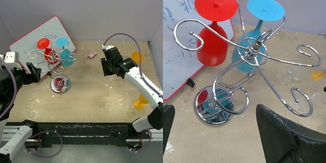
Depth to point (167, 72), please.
about 41.3 cm
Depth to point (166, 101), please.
about 45.1 cm
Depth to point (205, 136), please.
about 45.4 cm
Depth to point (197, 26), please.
about 47.3 cm
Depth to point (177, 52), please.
about 42.7 cm
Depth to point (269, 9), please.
about 29.4 cm
